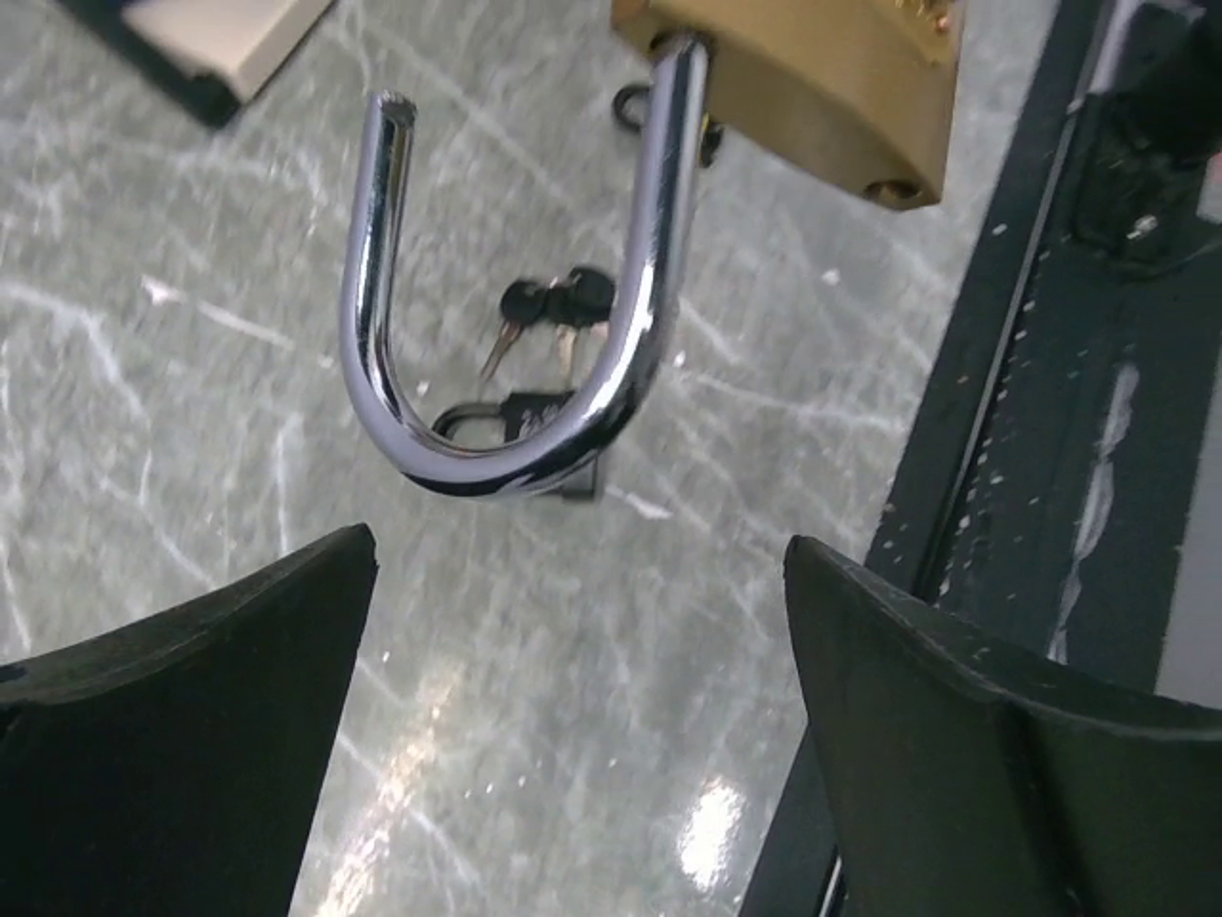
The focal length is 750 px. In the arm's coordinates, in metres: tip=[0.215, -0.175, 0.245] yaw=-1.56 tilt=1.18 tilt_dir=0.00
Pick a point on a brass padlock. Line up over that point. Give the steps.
Brass padlock: at (837, 85)
Spot straight below the gripper: (578, 552)
Error right in the picture ≈ 0.035 m
Error up in the picture ≈ 0.051 m
Picture right, in the arm's axes = (cos(yaw), sin(yaw)) = (cos(-1.56), sin(-1.56)) = (0.011, -1.000)
Picture up, in the arm's axes = (-sin(yaw), cos(yaw)) = (1.000, 0.011)
Move = error right · picture right + error up · picture up = 0.035 · (0.011, -1.000) + 0.051 · (1.000, 0.011) = (0.051, -0.034) m
Goal = tip + move = (0.215, -0.175) + (0.051, -0.034) = (0.266, -0.209) m
Length of the move = √(0.051² + (-0.034)²) = 0.061 m
Already lined up (within 0.02 m)? 0.061 ≥ 0.02, so no
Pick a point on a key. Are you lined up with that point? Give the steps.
Key: at (524, 304)
Spot straight below the gripper: (578, 552)
Error right in the picture ≈ -0.037 m
Error up in the picture ≈ 0.181 m
Picture right, in the arm's axes = (cos(yaw), sin(yaw)) = (cos(-1.56), sin(-1.56)) = (0.011, -1.000)
Picture up, in the arm's axes = (-sin(yaw), cos(yaw)) = (1.000, 0.011)
Move = error right · picture right + error up · picture up = -0.037 · (0.011, -1.000) + 0.181 · (1.000, 0.011) = (0.181, 0.039) m
Goal = tip + move = (0.215, -0.175) + (0.181, 0.039) = (0.396, -0.136) m
Length of the move = √(0.181² + 0.039²) = 0.185 m
Lined up (within 0.02 m)? 0.185 ≥ 0.02, so no
